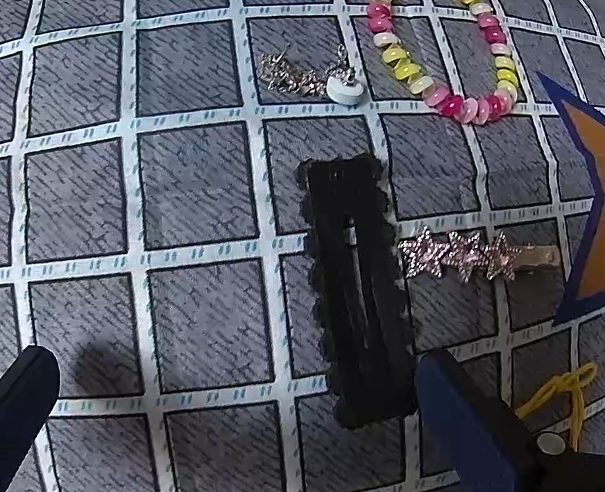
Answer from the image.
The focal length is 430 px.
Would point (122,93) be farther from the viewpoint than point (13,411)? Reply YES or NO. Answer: YES
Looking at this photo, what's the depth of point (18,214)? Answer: Point (18,214) has a depth from the camera of 11.4 cm.
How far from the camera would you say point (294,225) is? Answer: From the lens, point (294,225) is about 12.9 cm away.
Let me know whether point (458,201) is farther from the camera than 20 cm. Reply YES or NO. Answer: NO
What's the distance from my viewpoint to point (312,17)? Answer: Relative to the camera, point (312,17) sits at a depth of 14.1 cm.
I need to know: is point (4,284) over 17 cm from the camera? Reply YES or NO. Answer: NO
